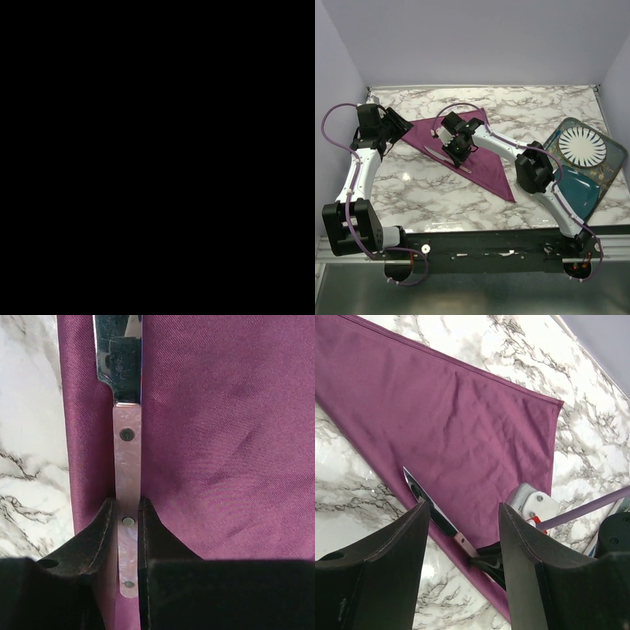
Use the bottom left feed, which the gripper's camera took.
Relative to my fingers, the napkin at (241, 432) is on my right.
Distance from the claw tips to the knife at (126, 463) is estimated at one inch.
